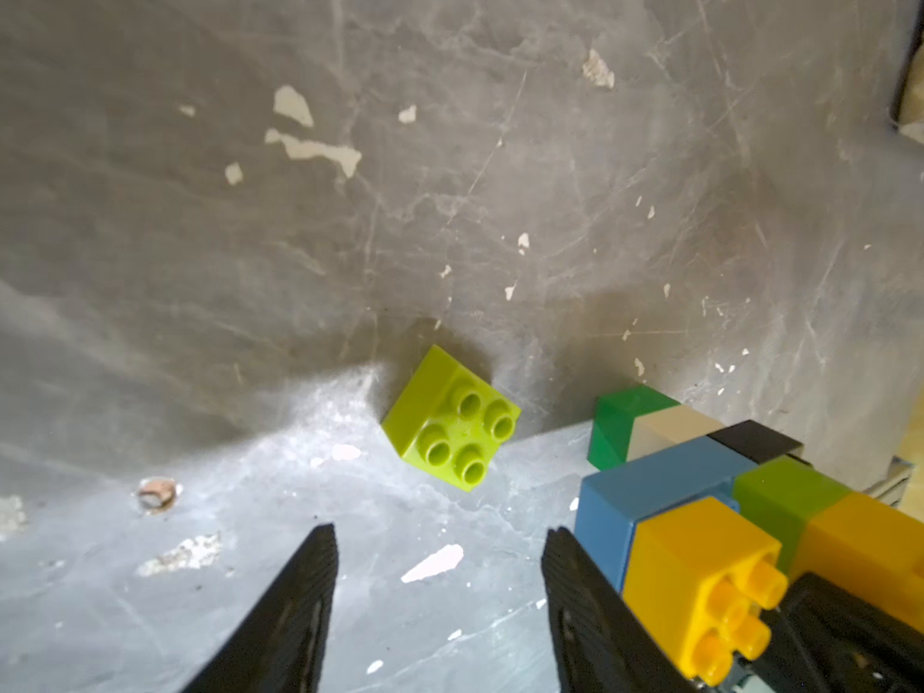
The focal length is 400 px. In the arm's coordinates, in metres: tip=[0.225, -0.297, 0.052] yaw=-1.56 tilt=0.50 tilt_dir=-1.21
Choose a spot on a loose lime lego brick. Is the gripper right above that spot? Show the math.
Loose lime lego brick: at (450, 419)
Going straight down, the gripper lands at: (370, 448)
Error right in the image ≈ 0.019 m
Error up in the image ≈ 0.016 m
Image right, in the arm's axes = (cos(yaw), sin(yaw)) = (cos(-1.56), sin(-1.56)) = (0.011, -1.000)
Image up, in the arm's axes = (-sin(yaw), cos(yaw)) = (1.000, 0.011)
Move = error right × image right + error up × image up = 0.019 × (0.011, -1.000) + 0.016 × (1.000, 0.011) = (0.016, -0.019) m
Goal = tip + move = (0.225, -0.297) + (0.016, -0.019) = (0.241, -0.316) m
Distance to move = √(0.016² + (-0.019)²) = 0.025 m
Lined up (within 0.02 m)? 0.025 ≥ 0.02, so no
